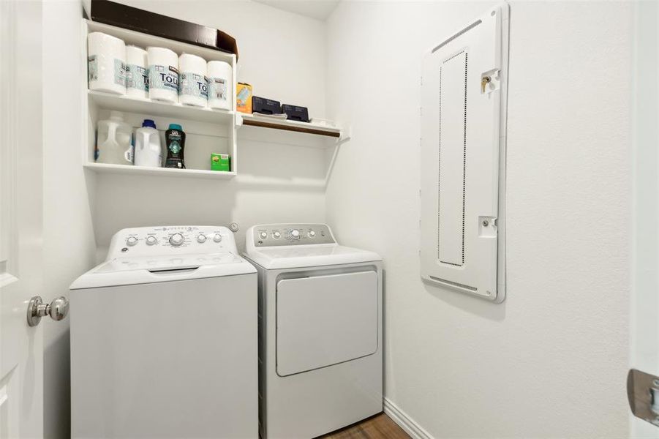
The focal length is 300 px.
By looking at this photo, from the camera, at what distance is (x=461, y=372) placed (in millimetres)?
1270

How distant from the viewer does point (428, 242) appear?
1.40m

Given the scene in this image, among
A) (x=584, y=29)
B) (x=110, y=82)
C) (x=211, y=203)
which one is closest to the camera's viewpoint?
(x=584, y=29)

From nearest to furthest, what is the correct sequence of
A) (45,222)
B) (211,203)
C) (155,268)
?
(45,222)
(155,268)
(211,203)

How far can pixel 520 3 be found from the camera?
1.03m

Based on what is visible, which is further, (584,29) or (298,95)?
(298,95)

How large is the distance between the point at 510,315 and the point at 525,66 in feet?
2.87

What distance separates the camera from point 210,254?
161 cm

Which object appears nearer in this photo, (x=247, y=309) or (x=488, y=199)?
(x=488, y=199)

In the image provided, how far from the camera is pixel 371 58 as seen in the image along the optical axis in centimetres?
182

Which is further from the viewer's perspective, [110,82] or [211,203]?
[211,203]

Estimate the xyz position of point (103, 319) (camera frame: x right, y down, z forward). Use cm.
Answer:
(-85, 37, 111)

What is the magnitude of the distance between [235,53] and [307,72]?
697 millimetres

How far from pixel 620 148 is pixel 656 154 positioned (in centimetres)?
63

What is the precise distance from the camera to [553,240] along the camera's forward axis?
95 cm

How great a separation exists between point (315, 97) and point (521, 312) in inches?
79.7

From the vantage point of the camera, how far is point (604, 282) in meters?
0.83

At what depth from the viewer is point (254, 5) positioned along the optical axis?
7.00 feet

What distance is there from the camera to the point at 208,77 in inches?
67.6

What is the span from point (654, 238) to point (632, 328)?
0.38 ft

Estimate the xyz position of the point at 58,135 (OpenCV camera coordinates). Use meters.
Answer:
(-1.07, -0.33, 1.17)

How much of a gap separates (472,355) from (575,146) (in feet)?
2.83

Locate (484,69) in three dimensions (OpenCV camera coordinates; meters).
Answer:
(0.58, -0.57, 1.12)
